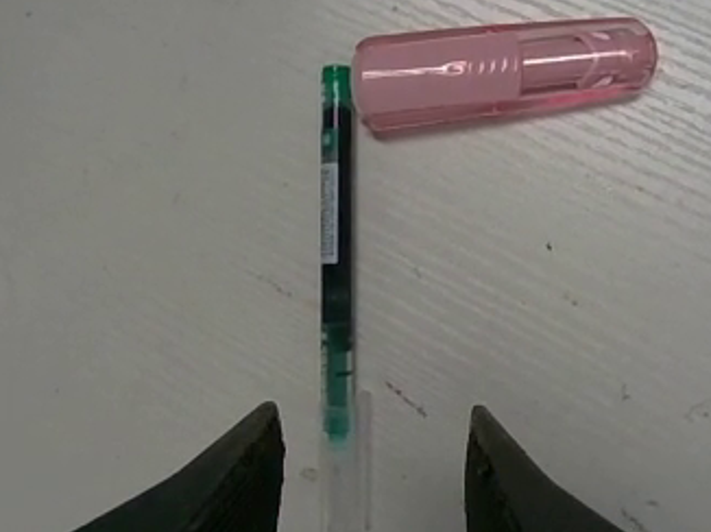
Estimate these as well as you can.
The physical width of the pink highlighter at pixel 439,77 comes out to 2.5 cm.
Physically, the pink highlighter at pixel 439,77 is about 8.5 cm in length.
